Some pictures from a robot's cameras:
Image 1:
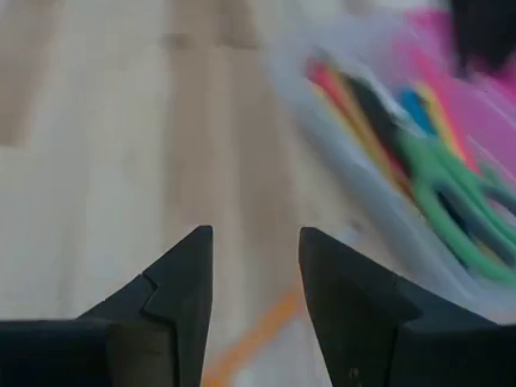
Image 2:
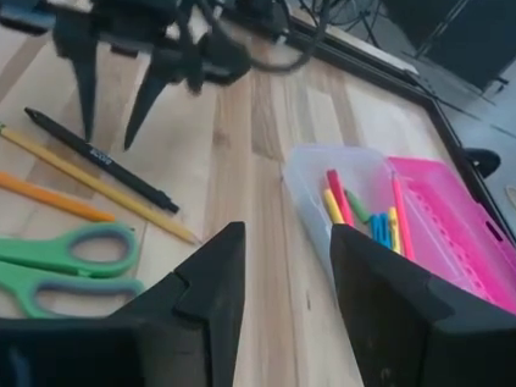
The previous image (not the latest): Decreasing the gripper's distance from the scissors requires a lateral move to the right.
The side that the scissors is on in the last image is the left.
